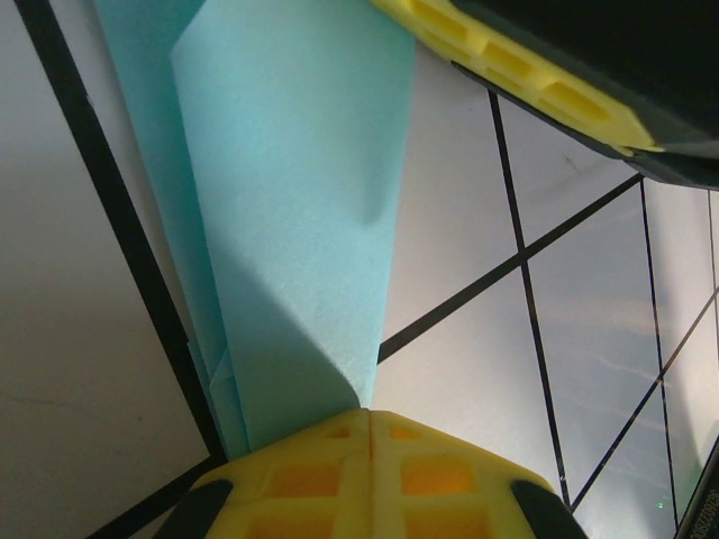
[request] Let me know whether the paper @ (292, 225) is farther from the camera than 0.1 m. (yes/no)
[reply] No
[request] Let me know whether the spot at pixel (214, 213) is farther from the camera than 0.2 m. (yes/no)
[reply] No
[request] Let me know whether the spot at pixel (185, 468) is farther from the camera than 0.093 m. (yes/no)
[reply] No
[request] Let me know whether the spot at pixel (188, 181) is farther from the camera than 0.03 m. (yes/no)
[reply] Yes
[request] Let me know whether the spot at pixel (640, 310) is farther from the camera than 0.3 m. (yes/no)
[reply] No
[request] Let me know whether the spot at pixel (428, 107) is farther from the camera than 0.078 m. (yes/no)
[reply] Yes
